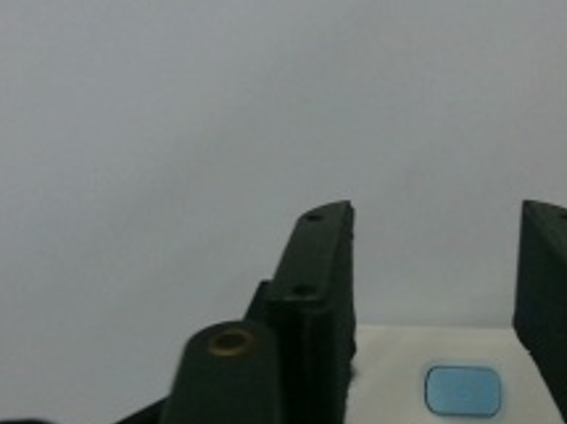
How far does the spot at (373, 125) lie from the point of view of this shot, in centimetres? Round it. Close to 20 centimetres.
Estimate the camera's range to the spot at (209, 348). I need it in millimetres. I'd estimate 73 millimetres.
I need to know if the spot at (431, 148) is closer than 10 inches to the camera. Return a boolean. True
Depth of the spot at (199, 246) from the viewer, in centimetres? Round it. About 20 centimetres.
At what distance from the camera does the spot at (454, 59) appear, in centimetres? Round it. Looks like 20 centimetres.
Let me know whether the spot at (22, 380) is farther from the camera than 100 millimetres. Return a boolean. True
